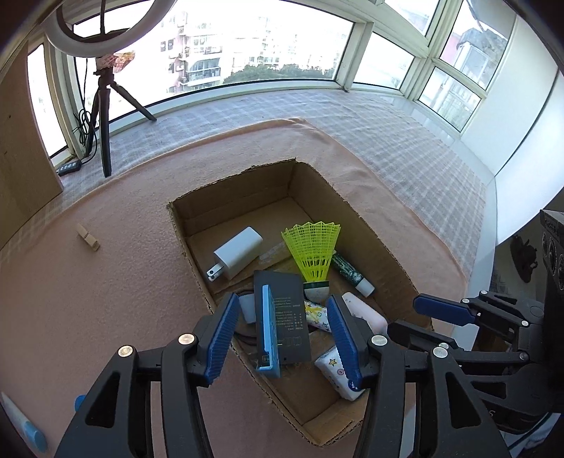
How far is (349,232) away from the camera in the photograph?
8.74 inches

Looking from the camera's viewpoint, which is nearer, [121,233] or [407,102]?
[121,233]

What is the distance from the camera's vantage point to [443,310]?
5.02 inches

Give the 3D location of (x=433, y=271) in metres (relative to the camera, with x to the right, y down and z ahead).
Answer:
(0.233, 0.048, 0.282)

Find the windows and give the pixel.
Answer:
(254, 42)

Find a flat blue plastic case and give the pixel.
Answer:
(268, 331)

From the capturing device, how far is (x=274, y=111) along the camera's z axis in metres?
0.466

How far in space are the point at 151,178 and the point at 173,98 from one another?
30.0cm

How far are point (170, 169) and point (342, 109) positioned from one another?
1.732 ft

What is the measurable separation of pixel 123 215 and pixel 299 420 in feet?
1.069

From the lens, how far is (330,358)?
16.2 centimetres

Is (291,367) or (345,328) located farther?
(291,367)

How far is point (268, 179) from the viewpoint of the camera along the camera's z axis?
9.89 inches

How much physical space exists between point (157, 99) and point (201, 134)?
205 mm

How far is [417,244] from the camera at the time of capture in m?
0.303

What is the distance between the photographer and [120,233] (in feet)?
0.754

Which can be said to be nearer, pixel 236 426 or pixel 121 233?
pixel 236 426

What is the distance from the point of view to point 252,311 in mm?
187

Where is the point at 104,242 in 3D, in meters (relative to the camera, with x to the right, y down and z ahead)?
(-0.236, 0.002, 0.218)
